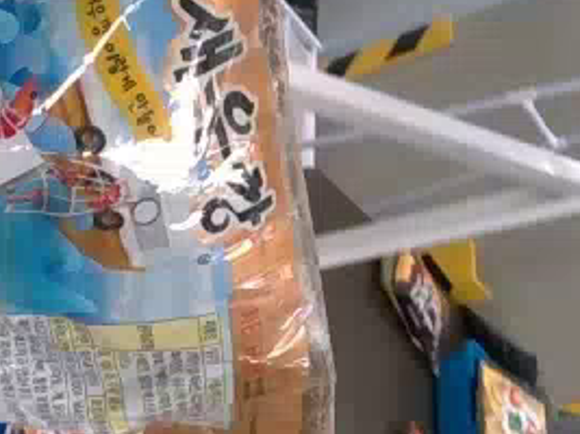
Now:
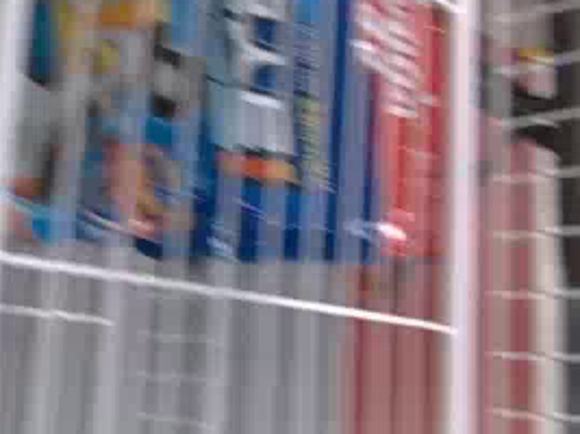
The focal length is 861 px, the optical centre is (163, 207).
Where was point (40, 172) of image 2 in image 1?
out of view
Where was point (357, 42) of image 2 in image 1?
out of view
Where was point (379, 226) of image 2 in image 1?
out of view
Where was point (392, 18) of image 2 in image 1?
out of view
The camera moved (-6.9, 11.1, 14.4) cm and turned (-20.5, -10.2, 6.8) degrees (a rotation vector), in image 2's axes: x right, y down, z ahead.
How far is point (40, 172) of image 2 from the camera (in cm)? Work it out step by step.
In image 1: out of view, so can't triangulate
Depth by eye: about 45.3 cm
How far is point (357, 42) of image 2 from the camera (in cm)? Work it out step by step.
In image 1: out of view, so can't triangulate
Depth by eye: about 41.1 cm
